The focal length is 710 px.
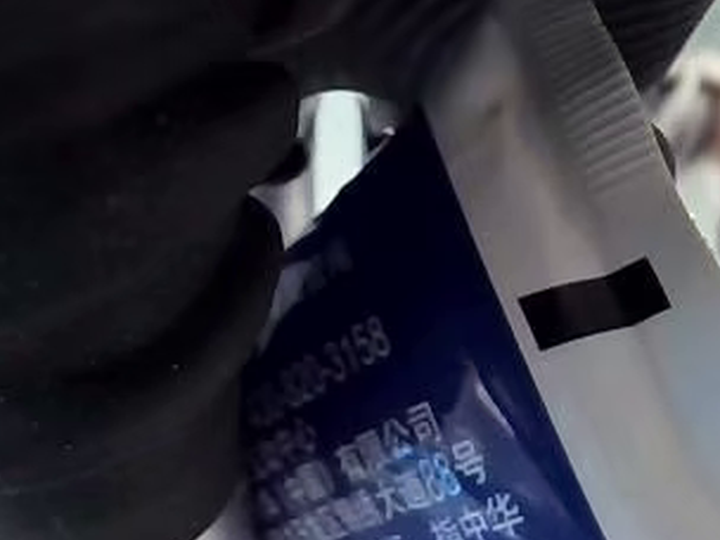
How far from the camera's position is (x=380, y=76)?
0.289 feet

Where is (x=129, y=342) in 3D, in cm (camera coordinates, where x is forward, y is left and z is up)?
(7.5, 2.4, -0.8)

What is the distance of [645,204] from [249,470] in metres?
0.07

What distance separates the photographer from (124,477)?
87 millimetres

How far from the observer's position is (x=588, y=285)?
0.266ft

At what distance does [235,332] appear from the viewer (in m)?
0.08

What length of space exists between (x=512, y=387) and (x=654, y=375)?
1.6 centimetres

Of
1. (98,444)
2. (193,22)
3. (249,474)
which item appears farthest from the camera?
(249,474)

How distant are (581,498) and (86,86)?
7.0cm

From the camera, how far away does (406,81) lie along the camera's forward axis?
0.09 m

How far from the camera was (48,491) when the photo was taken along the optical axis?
3.28 inches

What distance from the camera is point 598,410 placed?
83 millimetres

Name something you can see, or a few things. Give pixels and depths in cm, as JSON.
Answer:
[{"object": "tube", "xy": [479, 484], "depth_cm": 9.2}]

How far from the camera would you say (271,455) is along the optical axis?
10.9 cm

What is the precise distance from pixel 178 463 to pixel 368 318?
32mm

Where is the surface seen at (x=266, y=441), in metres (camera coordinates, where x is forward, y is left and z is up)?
(0.109, 0.015, -0.027)

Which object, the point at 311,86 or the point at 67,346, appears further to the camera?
the point at 311,86

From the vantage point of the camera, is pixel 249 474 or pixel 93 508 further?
pixel 249 474
